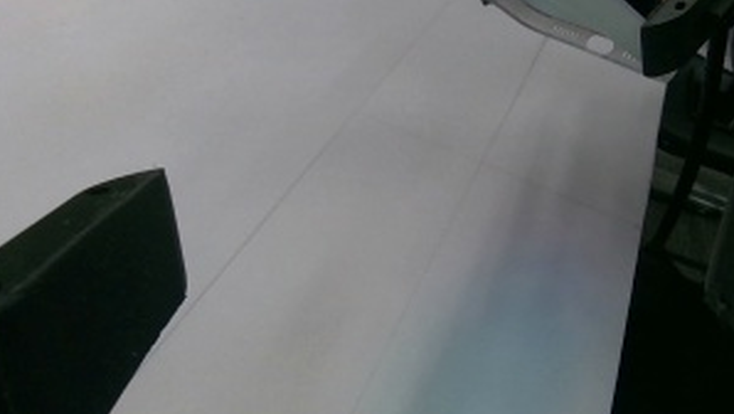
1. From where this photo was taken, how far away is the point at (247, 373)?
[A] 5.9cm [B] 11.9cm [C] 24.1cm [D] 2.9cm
[C] 24.1cm
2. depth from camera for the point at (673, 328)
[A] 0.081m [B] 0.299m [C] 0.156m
[B] 0.299m
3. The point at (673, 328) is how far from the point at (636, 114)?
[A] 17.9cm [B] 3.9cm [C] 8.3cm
[A] 17.9cm
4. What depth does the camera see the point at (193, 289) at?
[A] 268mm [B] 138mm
[A] 268mm
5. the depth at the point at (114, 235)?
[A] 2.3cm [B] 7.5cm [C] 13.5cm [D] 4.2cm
[B] 7.5cm
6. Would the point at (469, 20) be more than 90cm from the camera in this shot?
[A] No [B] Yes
[A] No
